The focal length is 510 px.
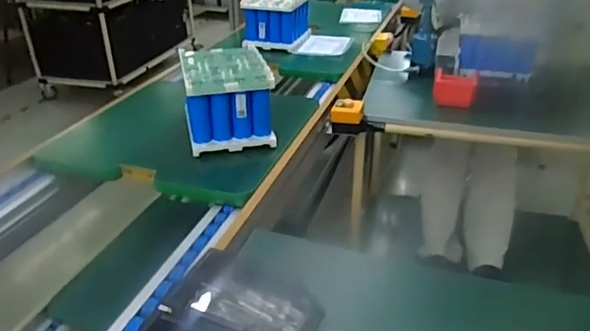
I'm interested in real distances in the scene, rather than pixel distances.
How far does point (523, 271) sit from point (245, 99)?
1.12 meters

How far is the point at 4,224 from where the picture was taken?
0.94 metres

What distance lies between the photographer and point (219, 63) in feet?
3.56

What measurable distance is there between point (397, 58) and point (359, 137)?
1.897 ft

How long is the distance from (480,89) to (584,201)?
99.3cm

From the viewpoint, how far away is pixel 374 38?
179.2cm

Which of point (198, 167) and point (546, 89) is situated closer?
point (198, 167)

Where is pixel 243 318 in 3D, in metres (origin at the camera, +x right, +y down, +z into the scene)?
(-0.069, 0.206, 0.682)

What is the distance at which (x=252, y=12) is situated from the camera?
5.218 feet

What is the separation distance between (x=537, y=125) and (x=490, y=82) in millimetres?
169

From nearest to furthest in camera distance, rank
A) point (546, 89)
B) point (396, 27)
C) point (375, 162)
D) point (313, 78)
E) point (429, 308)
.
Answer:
1. point (429, 308)
2. point (546, 89)
3. point (313, 78)
4. point (375, 162)
5. point (396, 27)

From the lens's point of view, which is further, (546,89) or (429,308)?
(546,89)

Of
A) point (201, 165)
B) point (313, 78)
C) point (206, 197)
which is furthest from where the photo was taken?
point (313, 78)

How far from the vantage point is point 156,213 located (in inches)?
58.26

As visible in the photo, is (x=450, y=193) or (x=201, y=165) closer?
(x=201, y=165)

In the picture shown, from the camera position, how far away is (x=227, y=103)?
3.329 ft

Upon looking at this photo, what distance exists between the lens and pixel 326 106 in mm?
1259

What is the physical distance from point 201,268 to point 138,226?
30.38 inches

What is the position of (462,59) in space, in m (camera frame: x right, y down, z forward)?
(0.545, -0.344, 1.654)

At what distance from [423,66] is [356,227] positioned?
1.737 ft

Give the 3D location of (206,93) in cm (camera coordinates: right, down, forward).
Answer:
(-16.9, -13.8, 97.0)

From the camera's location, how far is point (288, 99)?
1349 millimetres

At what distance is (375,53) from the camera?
5.801 feet
